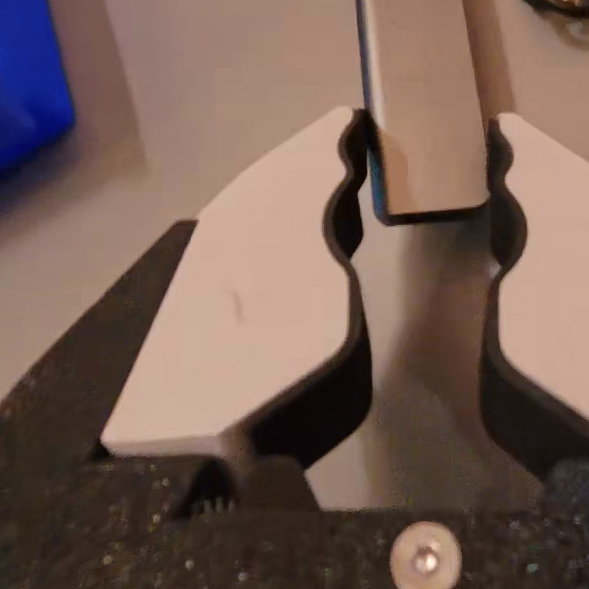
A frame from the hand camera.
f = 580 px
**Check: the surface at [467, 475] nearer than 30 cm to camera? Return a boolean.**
True

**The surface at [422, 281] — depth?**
Approx. 16.0 cm

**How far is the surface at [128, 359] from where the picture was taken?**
Approx. 8.1 cm

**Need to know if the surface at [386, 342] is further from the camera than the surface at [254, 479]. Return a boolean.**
True

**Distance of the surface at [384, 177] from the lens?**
Approx. 12.8 cm

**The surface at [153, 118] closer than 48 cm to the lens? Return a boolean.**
True

